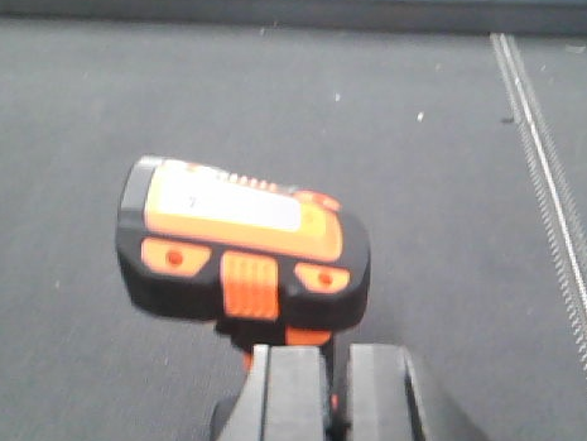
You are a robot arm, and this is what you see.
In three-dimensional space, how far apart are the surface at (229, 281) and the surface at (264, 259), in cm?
1.7cm.
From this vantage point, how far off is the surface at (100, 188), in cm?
56.2cm.
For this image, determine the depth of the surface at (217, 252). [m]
0.236m.
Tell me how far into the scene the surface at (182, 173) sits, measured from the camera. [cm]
25.6cm.
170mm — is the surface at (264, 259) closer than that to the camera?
Nope.
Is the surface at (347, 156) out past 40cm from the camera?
Yep.
